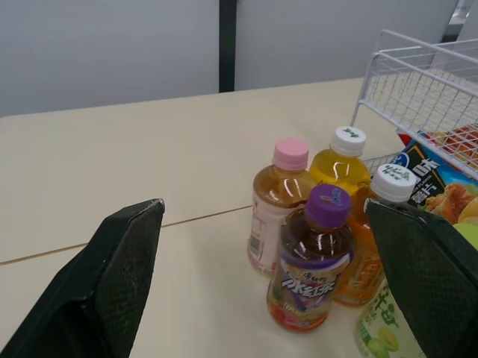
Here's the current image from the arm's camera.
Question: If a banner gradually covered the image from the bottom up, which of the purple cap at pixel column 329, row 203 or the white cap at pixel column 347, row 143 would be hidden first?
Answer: the purple cap

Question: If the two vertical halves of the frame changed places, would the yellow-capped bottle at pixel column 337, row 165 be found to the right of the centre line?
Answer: no

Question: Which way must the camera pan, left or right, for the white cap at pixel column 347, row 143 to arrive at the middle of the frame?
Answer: right

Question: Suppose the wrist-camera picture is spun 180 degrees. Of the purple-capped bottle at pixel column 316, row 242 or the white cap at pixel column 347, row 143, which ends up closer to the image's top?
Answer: the purple-capped bottle

